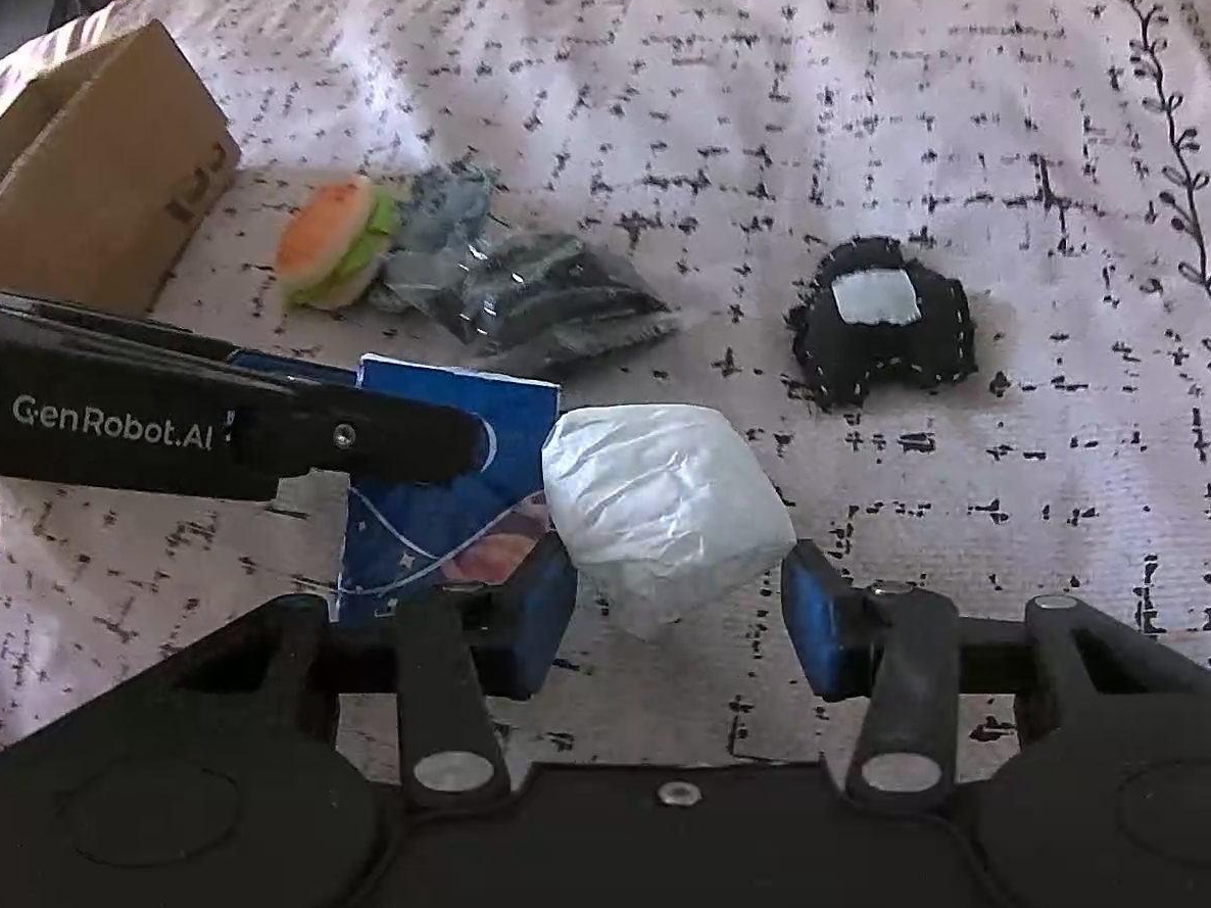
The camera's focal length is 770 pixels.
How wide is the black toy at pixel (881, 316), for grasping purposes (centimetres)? 5.6 cm.
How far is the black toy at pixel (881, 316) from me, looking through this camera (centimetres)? 22.4 cm.
